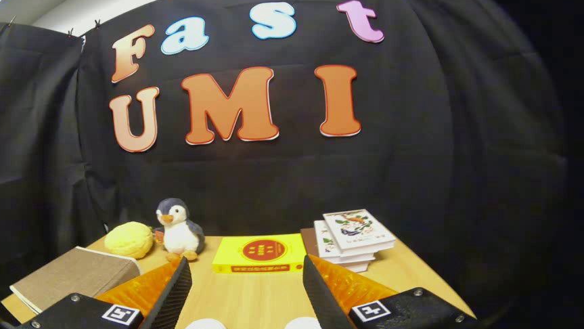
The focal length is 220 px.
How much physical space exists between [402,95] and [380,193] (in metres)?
0.46

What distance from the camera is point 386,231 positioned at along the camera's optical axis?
0.54 m

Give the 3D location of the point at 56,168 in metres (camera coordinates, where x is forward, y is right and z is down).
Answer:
(0.630, -1.148, 0.016)

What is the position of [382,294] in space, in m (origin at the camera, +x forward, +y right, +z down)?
(0.088, 0.051, 0.074)

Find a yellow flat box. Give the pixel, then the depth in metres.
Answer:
(259,254), 0.555 metres

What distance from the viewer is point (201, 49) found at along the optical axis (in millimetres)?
757

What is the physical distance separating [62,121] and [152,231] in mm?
900

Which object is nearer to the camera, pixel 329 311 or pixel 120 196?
pixel 329 311

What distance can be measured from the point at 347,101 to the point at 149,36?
38.99 inches

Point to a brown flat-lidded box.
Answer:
[75,278]

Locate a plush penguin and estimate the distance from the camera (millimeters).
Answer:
[178,229], 577 millimeters

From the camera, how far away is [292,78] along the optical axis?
78.4cm

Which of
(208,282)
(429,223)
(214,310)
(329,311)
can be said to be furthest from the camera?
(429,223)

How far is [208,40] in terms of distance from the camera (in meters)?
0.75

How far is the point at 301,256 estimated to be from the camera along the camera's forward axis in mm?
543

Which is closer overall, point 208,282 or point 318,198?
point 208,282

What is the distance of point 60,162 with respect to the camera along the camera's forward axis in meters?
0.65

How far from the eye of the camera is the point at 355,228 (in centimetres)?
58.3

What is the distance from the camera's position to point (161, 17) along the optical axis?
2.410 feet

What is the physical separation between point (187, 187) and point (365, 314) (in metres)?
0.90
